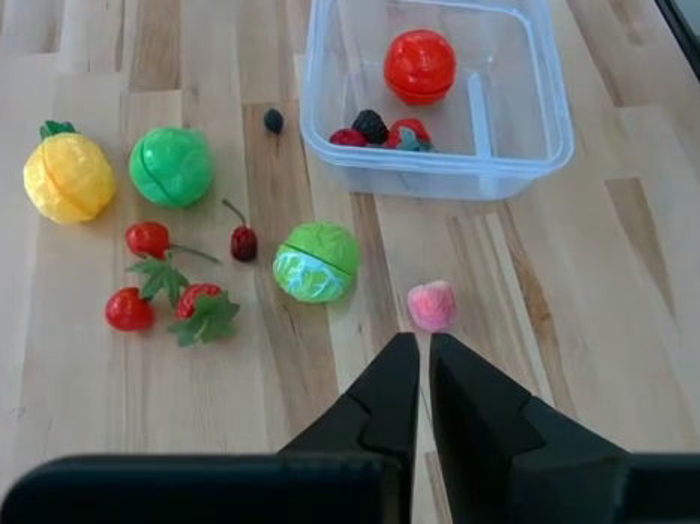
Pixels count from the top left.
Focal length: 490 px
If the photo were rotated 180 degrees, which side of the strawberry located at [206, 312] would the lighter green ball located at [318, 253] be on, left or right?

left

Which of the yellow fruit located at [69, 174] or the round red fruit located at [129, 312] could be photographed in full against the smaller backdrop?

the round red fruit

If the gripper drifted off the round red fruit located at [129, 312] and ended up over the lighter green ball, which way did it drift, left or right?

right

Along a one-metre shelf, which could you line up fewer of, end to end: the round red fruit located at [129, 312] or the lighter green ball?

the lighter green ball

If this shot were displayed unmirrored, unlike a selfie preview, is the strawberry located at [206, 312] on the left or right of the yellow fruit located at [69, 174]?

right

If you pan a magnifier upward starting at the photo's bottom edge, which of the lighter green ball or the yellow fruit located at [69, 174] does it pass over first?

the lighter green ball

